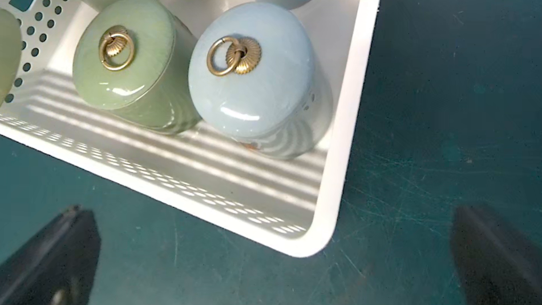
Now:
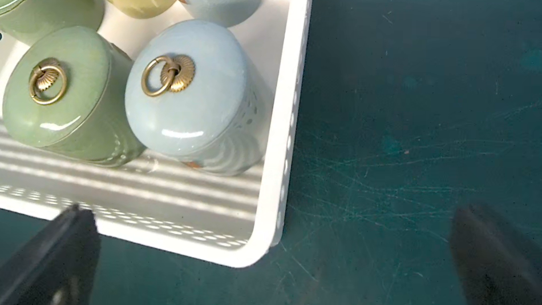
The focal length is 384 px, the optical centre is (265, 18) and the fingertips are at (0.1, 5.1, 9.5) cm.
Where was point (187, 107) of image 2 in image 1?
[251, 90]
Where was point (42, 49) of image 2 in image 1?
[111, 16]
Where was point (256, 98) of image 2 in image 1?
[314, 86]
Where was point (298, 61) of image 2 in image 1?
[366, 56]
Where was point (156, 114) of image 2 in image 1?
[219, 93]
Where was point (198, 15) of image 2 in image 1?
out of view
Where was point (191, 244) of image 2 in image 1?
[248, 226]
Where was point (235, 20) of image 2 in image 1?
[296, 3]
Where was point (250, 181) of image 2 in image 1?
[302, 168]
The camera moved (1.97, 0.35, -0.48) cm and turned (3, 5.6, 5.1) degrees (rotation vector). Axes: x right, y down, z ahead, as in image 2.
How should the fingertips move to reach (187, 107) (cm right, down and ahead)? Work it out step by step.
Match in image 1: (251, 90)
Lens distortion: small
Without the rotation = (251, 90) rotated by (-3, -5.6, -5.1) degrees = (220, 114)
Disparity in x = 220 - 187 = 33 px
Pixels from centre = 220 - 265 = -45 px
Depth = (focal length * move right - pixels from centre * move ahead) / disparity = (384 * 1.97 - (-45) * (-0.48)) / 33 = (756.48 - 21.6) / 33 = 734.88 / 33 = 22.3 cm
Right of the camera ~ -4.5 cm
Down from the camera ~ 4.8 cm
From the fingertips = (right, down, depth) - fingertips = (-4.5, 4.8, 22.3) - (0.1, 5.1, 9.5) = (-4.6, -0.3, 12.8) cm
Would the fingertips close on that exact spot? no
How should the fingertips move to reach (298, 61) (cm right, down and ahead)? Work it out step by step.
Match in image 1: (366, 56)
Lens distortion: small
Without the rotation = (366, 56) rotated by (-3, -5.6, -5.1) degrees = (331, 68)
Disparity in x = 331 - 298 = 33 px
Pixels from centre = 331 - 265 = 66 px
Depth = (focal length * move right - pixels from centre * move ahead) / disparity = (384 * 1.97 - 66 * (-0.48)) / 33 = (756.48 - (-31.68)) / 33 = 788.16 / 33 = 23.9 cm
Right of the camera ~ 2.0 cm
Down from the camera ~ 2.5 cm
From the fingertips = (right, down, depth) - fingertips = (2.0, 2.5, 23.9) - (0.1, 5.1, 9.5) = (1.9, -2.6, 14.4) cm
Would the fingertips close on that exact spot? no
